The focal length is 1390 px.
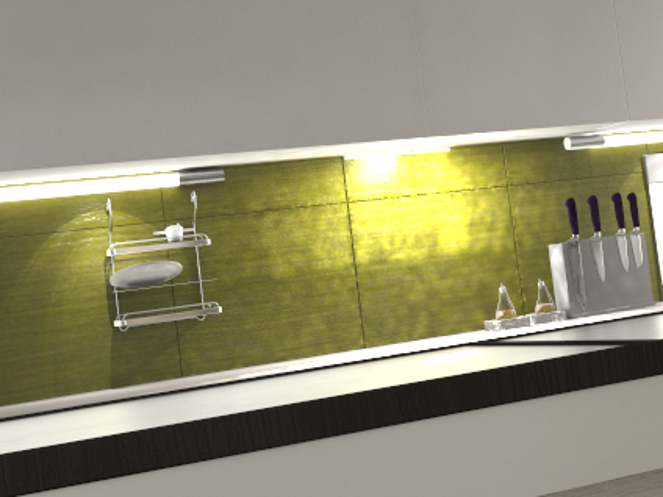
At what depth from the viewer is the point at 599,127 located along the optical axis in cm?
401

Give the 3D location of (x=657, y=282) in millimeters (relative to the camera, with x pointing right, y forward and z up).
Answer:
(1024, 4300, -109)

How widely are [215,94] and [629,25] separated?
1264 mm

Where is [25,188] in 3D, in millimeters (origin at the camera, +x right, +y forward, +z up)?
(-760, 3591, 155)

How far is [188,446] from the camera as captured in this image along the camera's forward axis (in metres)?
1.87

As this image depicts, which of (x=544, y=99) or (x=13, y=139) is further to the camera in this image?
(x=544, y=99)

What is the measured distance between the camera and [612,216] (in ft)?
14.0

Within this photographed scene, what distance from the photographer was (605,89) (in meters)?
3.88

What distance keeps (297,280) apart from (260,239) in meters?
0.15

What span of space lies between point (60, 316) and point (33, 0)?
0.81 m

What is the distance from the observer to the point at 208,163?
12.1 feet

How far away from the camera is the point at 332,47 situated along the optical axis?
3.59 meters

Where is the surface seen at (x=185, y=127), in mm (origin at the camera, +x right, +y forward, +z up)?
(-353, 3434, 297)

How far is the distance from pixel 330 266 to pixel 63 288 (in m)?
0.73

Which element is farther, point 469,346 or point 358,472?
point 469,346

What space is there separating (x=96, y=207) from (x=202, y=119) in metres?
0.42

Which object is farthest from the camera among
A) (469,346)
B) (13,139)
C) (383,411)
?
(13,139)

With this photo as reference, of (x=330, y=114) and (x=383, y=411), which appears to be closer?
(x=383, y=411)

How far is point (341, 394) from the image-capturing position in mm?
2014

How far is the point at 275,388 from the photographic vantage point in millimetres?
2307

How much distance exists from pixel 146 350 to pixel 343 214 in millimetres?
661

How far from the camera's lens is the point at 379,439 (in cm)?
197

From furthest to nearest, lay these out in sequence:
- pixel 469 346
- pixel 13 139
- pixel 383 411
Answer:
pixel 13 139 → pixel 469 346 → pixel 383 411
